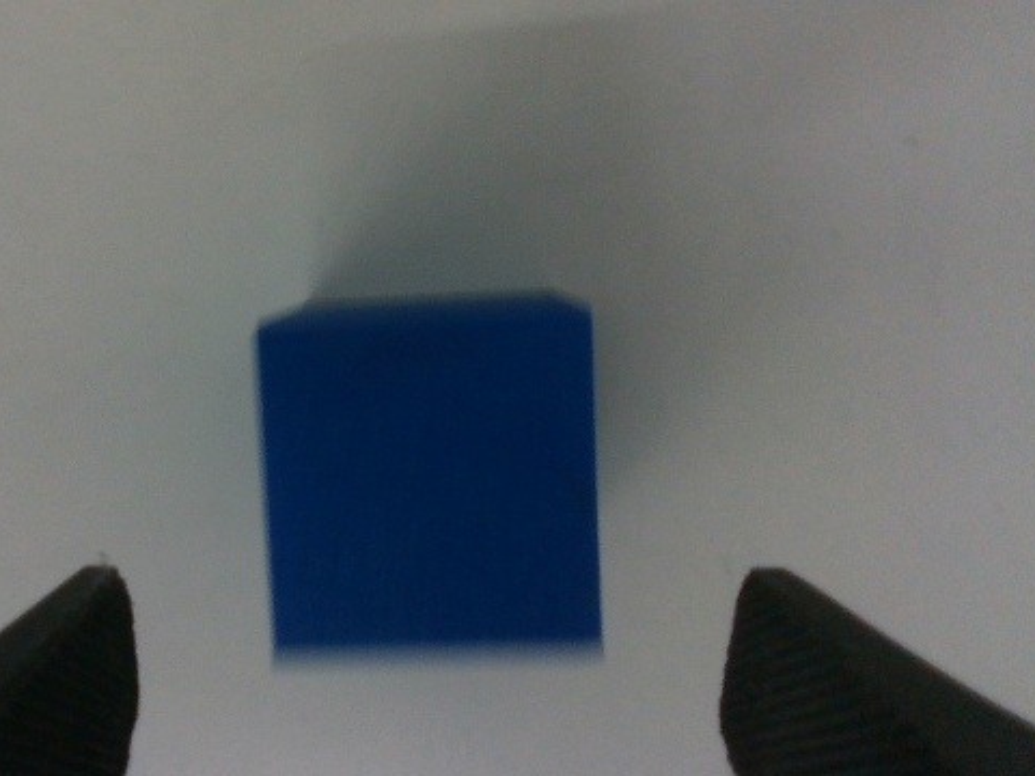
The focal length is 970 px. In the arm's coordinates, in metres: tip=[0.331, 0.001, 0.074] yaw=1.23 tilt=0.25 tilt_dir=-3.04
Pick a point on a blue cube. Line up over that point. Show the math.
Blue cube: pixel (430, 402)
Spot straight below the gripper: (439, 581)
Gap right in the image ≈ -0.002 m
Gap up in the image ≈ 0.027 m
Image right, in the arm's axes = (cos(yaw), sin(yaw)) = (cos(1.23), sin(1.23)) = (0.334, 0.942)
Image up, in the arm's axes = (-sin(yaw), cos(yaw)) = (-0.942, 0.334)
Move = gap right · image right + gap up · image up = -0.002 · (0.334, 0.942) + 0.027 · (-0.942, 0.334) = (-0.026, 0.007) m
Goal = tip + move = (0.331, 0.001) + (-0.026, 0.007) = (0.305, 0.008) m
Length of the move = √((-0.026)² + 0.007²) = 0.027 m
Already lined up (within 0.02 m)? 0.027 ≥ 0.02, so no
